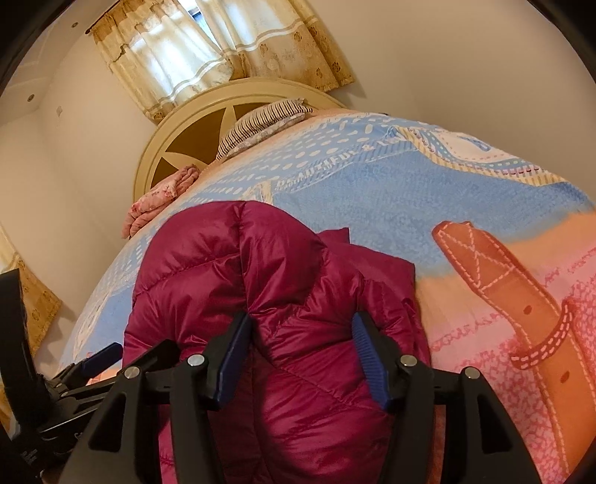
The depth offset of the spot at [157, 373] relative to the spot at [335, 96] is -1.3 m.
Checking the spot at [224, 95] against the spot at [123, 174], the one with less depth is the spot at [224, 95].
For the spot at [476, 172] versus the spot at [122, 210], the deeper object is the spot at [122, 210].
